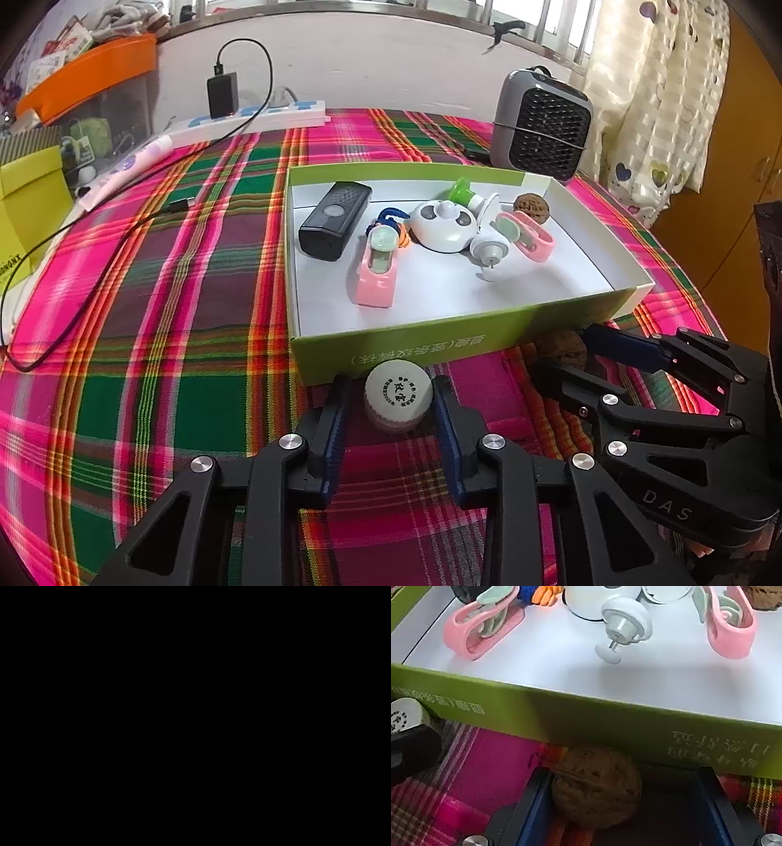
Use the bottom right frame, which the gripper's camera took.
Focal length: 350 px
would the brown walnut at <597, 793> be more than 2 inches across
Yes or no?
=> no
Which is closer: the jar at <398, 722>, the brown walnut at <597, 793>?
=> the brown walnut
Can you estimate how far the jar at <398, 722> is from the brown walnut at <597, 793>? No need to be exact.
=> about 4 inches
